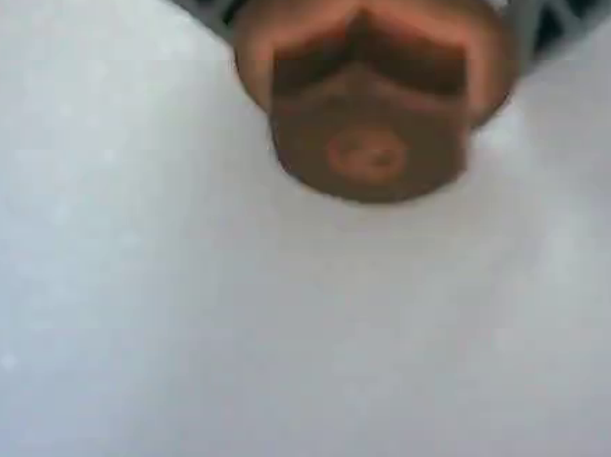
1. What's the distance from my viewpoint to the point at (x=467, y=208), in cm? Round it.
approx. 14 cm
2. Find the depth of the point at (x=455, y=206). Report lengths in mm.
approx. 144 mm
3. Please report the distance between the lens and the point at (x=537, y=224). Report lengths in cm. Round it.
approx. 15 cm
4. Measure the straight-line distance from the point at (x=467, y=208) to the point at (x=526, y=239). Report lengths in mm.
approx. 17 mm
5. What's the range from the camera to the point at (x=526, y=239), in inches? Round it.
approx. 6 in
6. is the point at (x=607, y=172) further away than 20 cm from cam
no
